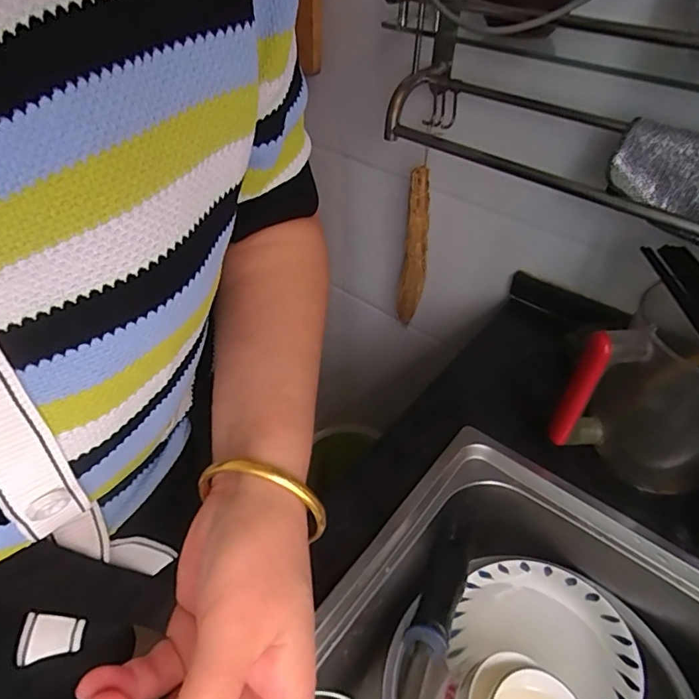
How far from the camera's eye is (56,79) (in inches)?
6.30

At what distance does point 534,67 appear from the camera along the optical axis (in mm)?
547

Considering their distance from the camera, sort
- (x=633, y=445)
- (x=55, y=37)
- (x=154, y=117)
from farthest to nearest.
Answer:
1. (x=633, y=445)
2. (x=154, y=117)
3. (x=55, y=37)

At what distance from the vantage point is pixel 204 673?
0.181 meters

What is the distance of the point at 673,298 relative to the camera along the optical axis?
1.563 ft

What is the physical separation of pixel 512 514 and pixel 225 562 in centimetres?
46.5

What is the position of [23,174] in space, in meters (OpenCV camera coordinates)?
(-0.105, -0.056, 0.162)

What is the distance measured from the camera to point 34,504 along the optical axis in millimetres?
217

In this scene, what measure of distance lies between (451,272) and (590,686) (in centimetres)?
58.5

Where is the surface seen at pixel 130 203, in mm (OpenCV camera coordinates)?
(-79, -52, 181)

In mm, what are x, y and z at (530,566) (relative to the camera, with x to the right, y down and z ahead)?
(192, 231, 538)

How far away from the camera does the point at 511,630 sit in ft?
1.959

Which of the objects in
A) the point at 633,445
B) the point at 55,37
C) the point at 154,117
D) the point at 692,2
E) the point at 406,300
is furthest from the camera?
the point at 406,300

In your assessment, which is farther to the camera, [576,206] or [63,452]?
[576,206]

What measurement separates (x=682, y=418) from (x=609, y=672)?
27.2 cm

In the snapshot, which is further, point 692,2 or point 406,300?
point 406,300

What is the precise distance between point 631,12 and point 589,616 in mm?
612

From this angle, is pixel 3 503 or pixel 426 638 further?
pixel 426 638

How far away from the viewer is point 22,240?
16.8 centimetres

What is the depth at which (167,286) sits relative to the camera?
0.660ft

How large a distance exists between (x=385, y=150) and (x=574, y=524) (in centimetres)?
55.3

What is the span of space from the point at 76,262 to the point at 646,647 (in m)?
0.627

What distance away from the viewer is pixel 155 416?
26.4cm
